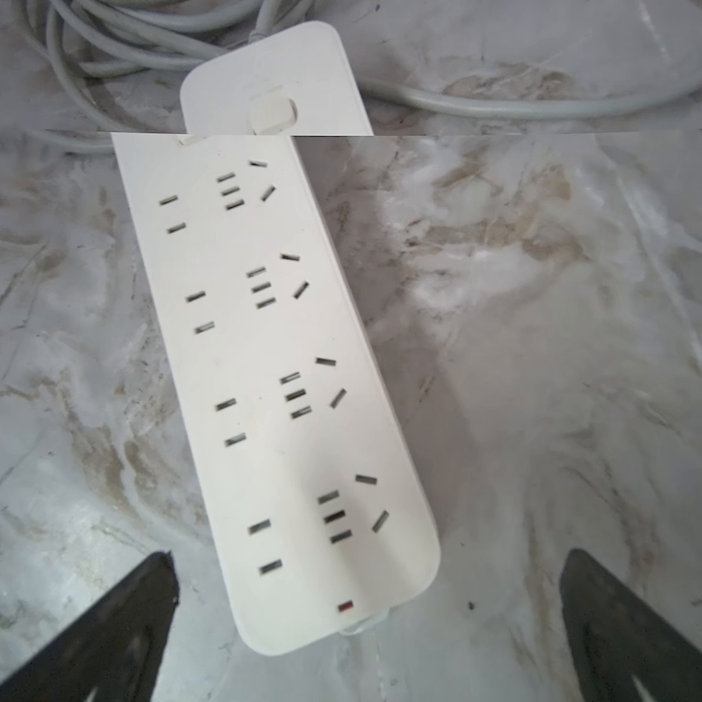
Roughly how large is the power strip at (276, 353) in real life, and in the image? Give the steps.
True size ≈ 17.2 cm
Edge pixels: (219, 136), (349, 627)
Apparent size = √((349 − 219)² + (627 − 136)²) = 508 px
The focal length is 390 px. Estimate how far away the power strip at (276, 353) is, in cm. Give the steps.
Depth = focal length × true size / apparent size = 390 × 17.2 / 508 = 13.2 cm
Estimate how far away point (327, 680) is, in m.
0.142
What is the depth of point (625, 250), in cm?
16.5
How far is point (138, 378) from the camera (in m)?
0.180
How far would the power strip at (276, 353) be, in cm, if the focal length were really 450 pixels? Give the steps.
Depth = focal length × true size / apparent size = 450 × 17.2 / 508 = 15.2 cm
